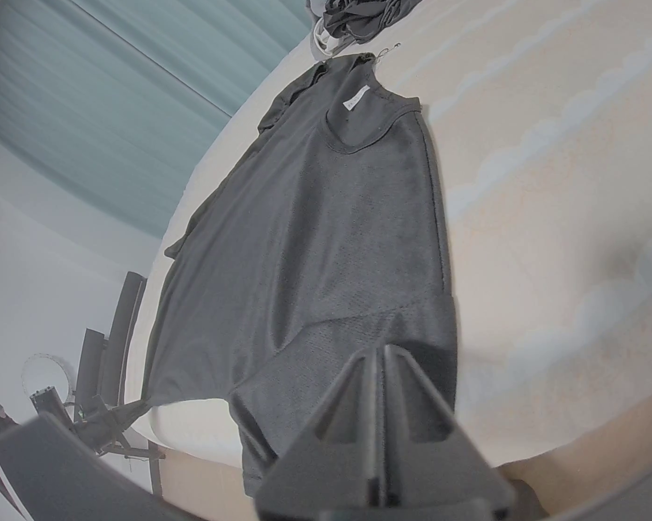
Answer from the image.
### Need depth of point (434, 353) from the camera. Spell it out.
eighty-nine millimetres

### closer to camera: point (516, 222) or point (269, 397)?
point (516, 222)

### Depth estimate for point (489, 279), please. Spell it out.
eighty-four millimetres

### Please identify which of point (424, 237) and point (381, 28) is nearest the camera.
point (424, 237)

